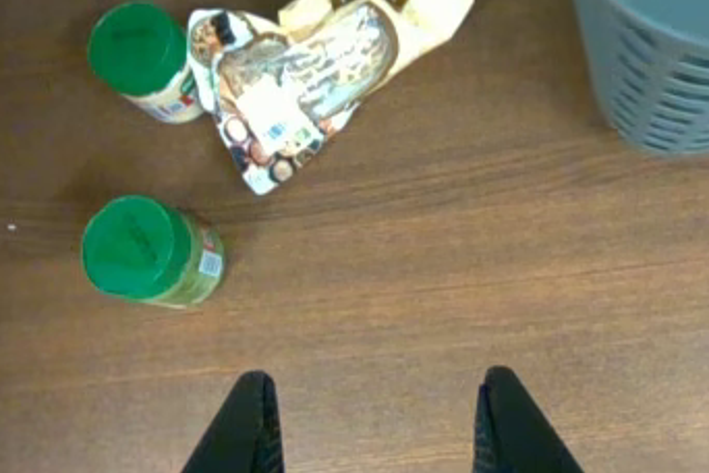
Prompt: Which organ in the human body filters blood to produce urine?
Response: The kidney.

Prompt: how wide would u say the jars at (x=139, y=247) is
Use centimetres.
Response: 6.4 centimeters

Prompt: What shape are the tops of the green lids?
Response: The tops of the green lids are round.

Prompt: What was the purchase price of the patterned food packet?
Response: Cannot be determined from the photo.

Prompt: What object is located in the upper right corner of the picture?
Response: A blue-grey slotted plastic basket.

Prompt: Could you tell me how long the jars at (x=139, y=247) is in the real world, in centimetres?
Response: 9.9 centimeters

